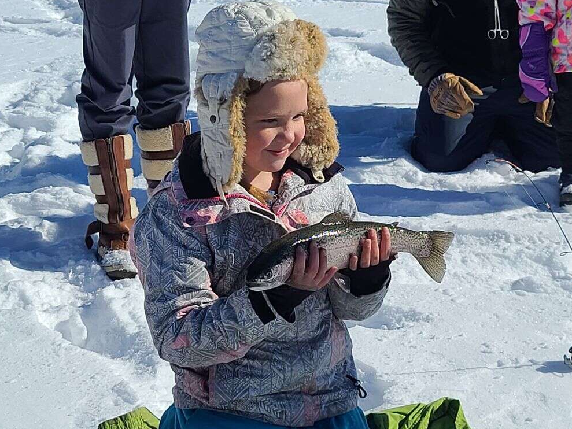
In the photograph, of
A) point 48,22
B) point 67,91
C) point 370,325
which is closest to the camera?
point 370,325

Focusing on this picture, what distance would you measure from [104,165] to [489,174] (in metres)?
1.77

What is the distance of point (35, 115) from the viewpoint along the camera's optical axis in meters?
5.05

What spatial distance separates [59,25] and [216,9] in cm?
546

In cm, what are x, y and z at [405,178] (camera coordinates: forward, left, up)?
(420, -55, 16)

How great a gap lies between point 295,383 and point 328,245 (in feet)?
1.39

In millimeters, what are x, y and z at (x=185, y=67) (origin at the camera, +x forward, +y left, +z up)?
(3463, 378, 555)

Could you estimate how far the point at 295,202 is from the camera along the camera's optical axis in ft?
6.74

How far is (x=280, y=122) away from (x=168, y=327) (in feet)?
1.61

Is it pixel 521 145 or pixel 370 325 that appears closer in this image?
pixel 370 325

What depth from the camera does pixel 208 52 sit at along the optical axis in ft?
6.26

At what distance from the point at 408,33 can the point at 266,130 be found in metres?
2.43

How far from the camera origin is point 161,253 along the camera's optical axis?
195cm

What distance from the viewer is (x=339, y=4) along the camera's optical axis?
23.4ft

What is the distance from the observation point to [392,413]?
2454 millimetres

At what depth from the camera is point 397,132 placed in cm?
480

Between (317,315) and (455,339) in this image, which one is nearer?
(317,315)

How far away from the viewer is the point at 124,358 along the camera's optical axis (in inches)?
112

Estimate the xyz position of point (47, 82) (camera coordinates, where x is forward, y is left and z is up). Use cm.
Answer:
(558, 143, 80)

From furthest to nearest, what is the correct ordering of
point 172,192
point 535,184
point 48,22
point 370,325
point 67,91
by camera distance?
point 48,22 > point 67,91 > point 535,184 > point 370,325 > point 172,192

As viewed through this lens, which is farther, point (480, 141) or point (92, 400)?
point (480, 141)

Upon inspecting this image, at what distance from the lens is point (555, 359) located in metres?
2.69

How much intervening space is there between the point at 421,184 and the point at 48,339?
1.89m
